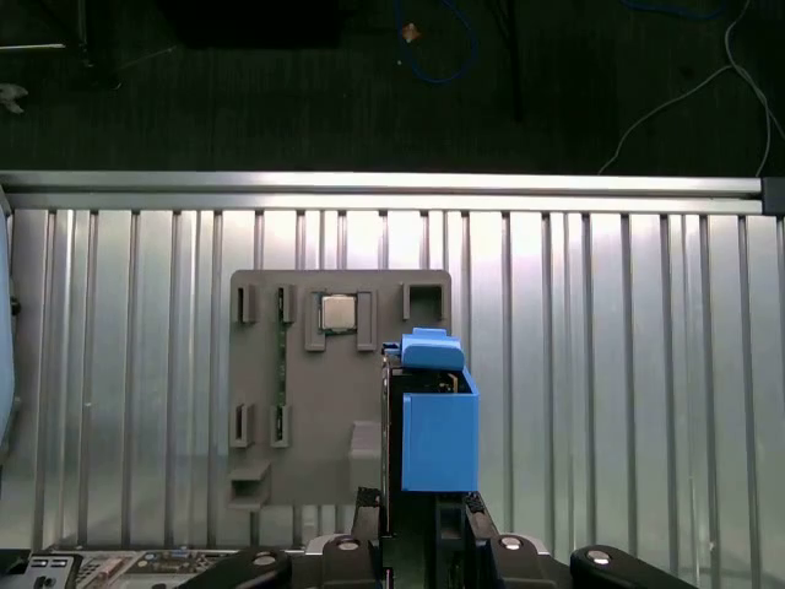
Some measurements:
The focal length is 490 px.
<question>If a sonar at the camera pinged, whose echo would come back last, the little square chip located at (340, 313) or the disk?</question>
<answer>the little square chip</answer>
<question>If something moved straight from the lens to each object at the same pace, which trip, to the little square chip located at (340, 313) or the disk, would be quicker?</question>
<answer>the disk</answer>
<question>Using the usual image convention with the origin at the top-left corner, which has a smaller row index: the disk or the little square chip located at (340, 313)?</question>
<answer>the little square chip</answer>
